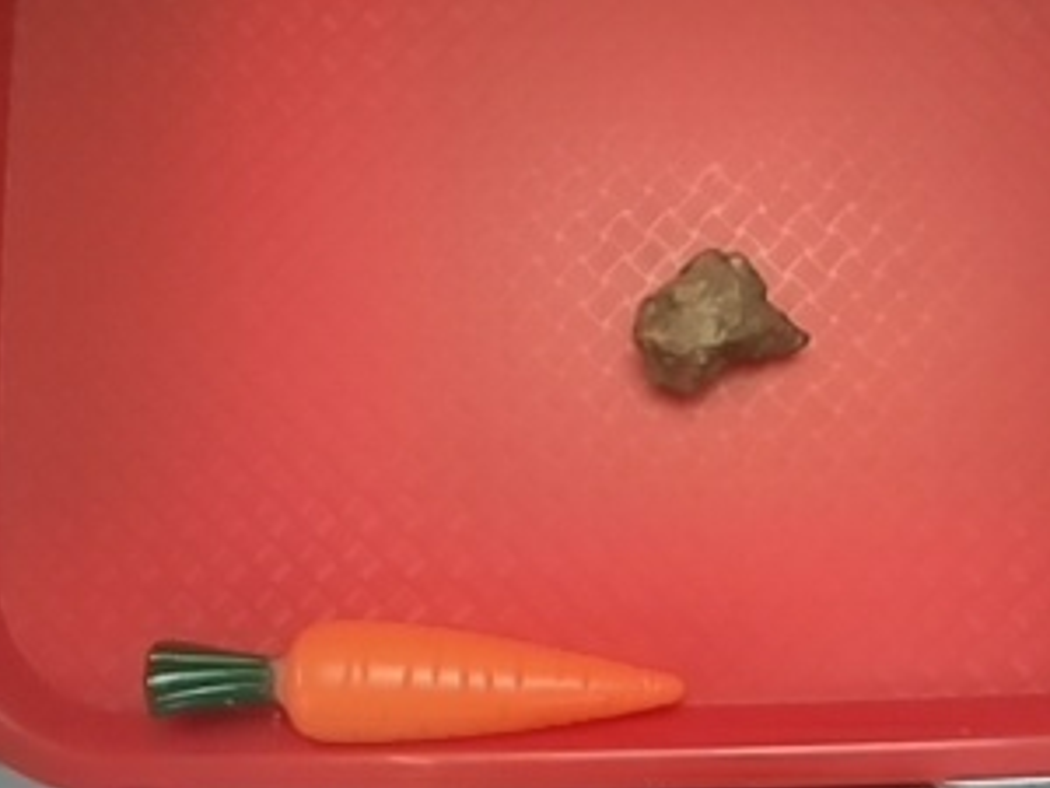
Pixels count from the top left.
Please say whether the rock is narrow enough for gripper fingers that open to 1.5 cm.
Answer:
no
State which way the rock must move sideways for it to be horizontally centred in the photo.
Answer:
left
